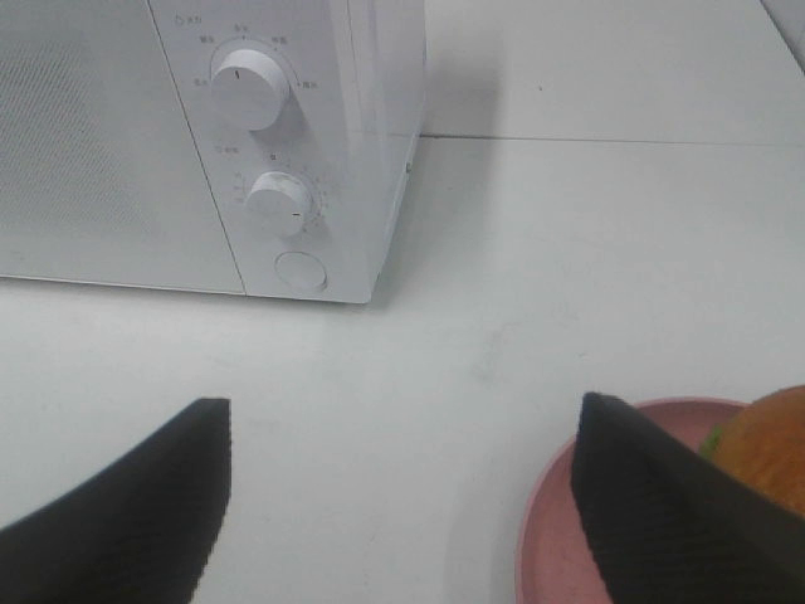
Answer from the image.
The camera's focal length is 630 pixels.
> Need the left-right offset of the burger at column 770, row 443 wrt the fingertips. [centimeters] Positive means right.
+16.0
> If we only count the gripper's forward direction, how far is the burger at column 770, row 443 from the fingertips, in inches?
4.9
